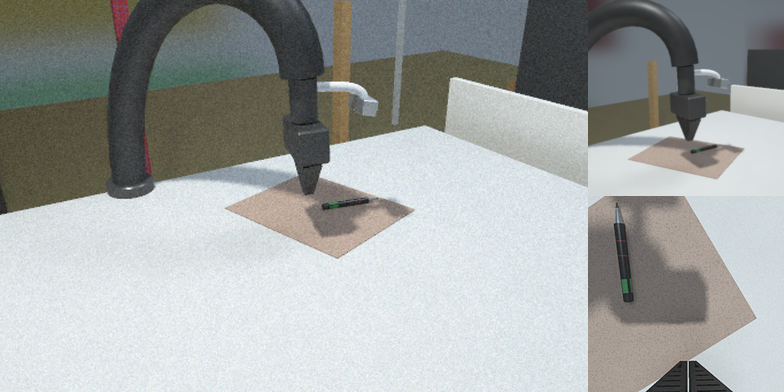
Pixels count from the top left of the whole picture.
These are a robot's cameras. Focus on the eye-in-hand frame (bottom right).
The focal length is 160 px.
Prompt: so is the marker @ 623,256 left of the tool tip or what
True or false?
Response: True

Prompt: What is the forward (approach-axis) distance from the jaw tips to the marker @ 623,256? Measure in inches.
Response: It's 2.4 in.

